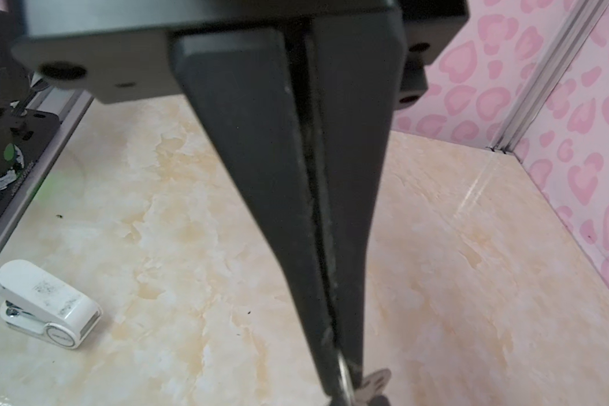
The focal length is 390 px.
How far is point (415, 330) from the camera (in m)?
0.40
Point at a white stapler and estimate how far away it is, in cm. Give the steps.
Position in the image: (44, 306)
Opposite edges: (26, 332), (58, 278)
Span in the image = sqrt((58 - 26)**2 + (332 - 278)**2) = 63 px
Real span ~ 4.6 cm
Depth = focal length * real span / span in the image = 390 * 4.6 / 63 = 28.5 cm
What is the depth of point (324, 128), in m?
0.08
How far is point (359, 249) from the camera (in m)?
0.09
